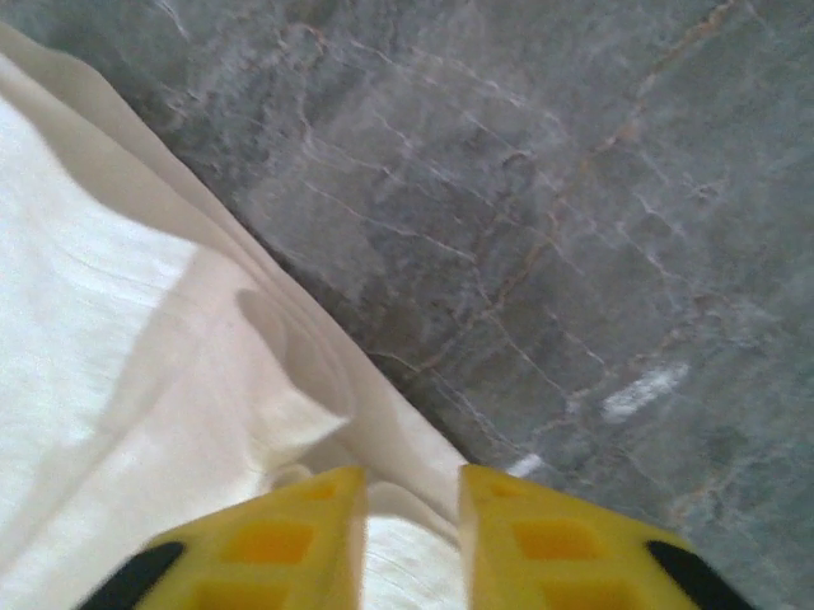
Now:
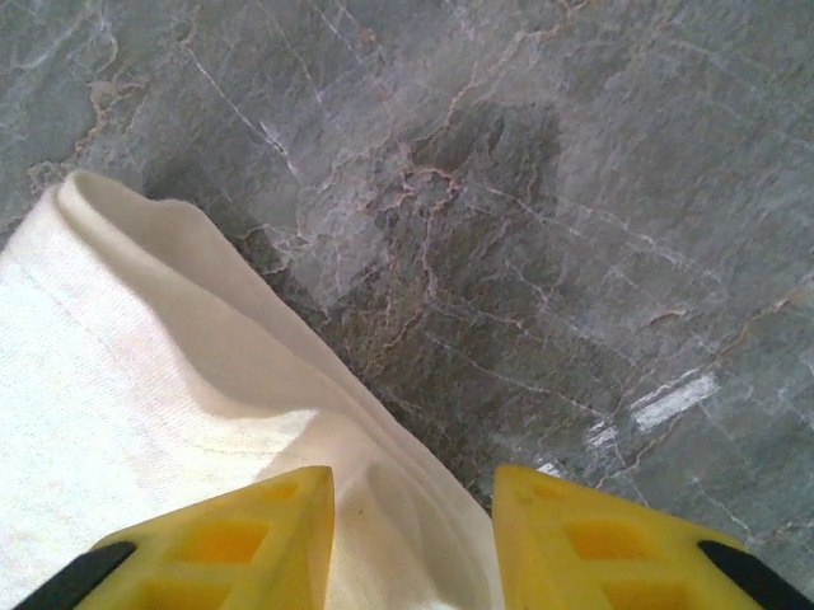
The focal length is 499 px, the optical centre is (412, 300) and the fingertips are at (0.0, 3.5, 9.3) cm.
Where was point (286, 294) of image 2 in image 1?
[180, 150]
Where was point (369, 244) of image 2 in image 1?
[252, 100]
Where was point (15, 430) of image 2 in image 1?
out of view
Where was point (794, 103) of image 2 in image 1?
out of view
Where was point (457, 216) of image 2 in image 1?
[327, 70]
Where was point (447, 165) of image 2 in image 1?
[315, 22]
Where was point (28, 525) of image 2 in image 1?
out of view
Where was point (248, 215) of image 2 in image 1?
[143, 75]
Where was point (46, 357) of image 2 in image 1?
out of view
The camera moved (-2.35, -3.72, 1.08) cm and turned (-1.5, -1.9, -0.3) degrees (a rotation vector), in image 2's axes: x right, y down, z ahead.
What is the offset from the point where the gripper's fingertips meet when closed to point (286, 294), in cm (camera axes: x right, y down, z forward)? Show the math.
Match in image 1: (180, 150)
Lens distortion: small
With the camera's turn undone = (180, 150) rotated by (1.5, 1.9, 0.3) degrees = (199, 137)
Parallax in y = 137 - 294 = -157 px
Pixels from centre = 137 - 300 = -163 px
Depth = (focal length × move down - pixels from centre × move ahead) / parallax = (499 × (-3.72) - (-163) × 1.08) / (-157) = (-1856.28 - (-176.04)) / (-157) = -1680.24 / (-157) = 10.7 cm
Right of the camera = (x - centre x) × depth / focal length = (286 - 412) × 10.7 / 499 = -2.7 cm
Down from the camera = (y - centre y) × depth / focal length = (294 - 300) × 10.7 / 499 = -0.1 cm
From the fingertips = (right, down, depth) - fingertips = (-2.7, -0.1, 10.7) - (0.0, 3.5, 9.3) = (-2.7, -3.6, 1.4) cm
Would closing now pinch that exact spot? no
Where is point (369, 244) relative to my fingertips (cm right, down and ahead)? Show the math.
Match in image 1: (252, 100)
Lens distortion: small
With the camera's turn undone = (252, 100) rotated by (1.5, 1.9, 0.3) degrees = (270, 86)
Parallax in y = 86 - 244 = -158 px
Pixels from centre = 86 - 300 = -214 px
Depth = (focal length × move down - pixels from centre × move ahead) / parallax = (499 × (-3.72) - (-214) × 1.08) / (-158) = (-1856.28 - (-231.12)) / (-158) = -1625.16 / (-158) = 10.3 cm
Right of the camera = (x - centre x) × depth / focal length = (369 - 412) × 10.3 / 499 = -0.9 cm
Down from the camera = (y - centre y) × depth / focal length = (244 - 300) × 10.3 / 499 = -1.2 cm
From the fingertips = (right, down, depth) - fingertips = (-0.9, -1.2, 10.3) - (0.0, 3.5, 9.3) = (-0.9, -4.7, 1.0) cm
Would closing now pinch that exact spot? no
